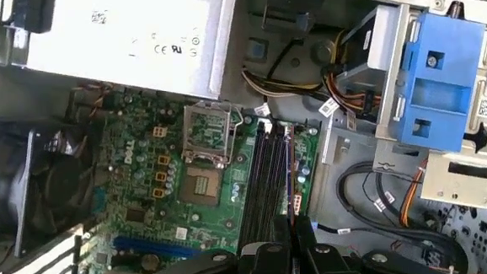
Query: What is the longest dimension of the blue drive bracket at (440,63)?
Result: Around 81 mm long.
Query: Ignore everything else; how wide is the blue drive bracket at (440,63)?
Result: I'd estimate 42 mm.
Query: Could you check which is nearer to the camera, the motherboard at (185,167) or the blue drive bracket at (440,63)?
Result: The blue drive bracket, it seems.
